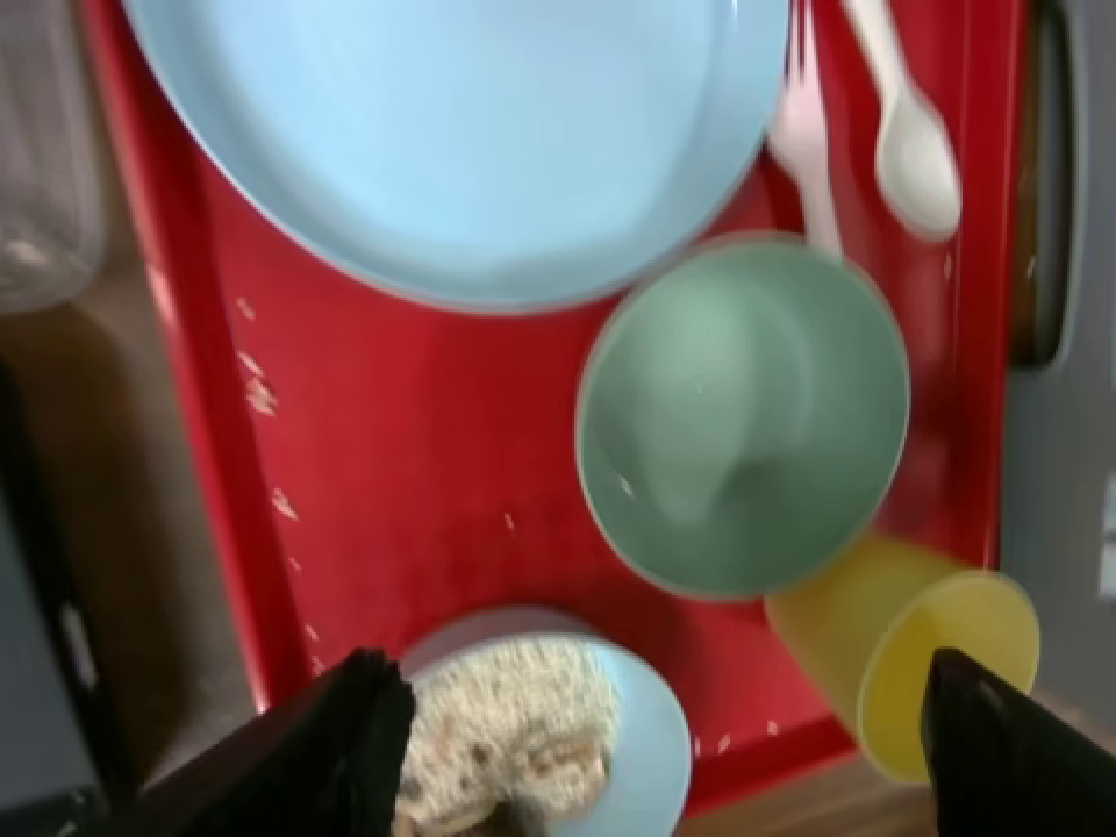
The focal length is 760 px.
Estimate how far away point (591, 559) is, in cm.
28.5
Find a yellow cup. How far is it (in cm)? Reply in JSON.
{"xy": [900, 603], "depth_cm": 23.8}
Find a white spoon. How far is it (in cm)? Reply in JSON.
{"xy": [914, 154], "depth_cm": 28.5}
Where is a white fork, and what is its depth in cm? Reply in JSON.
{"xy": [796, 136], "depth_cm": 26.9}
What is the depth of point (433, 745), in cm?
25.7
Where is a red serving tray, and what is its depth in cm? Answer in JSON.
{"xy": [410, 449], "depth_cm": 25.2}
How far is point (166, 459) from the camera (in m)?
0.227
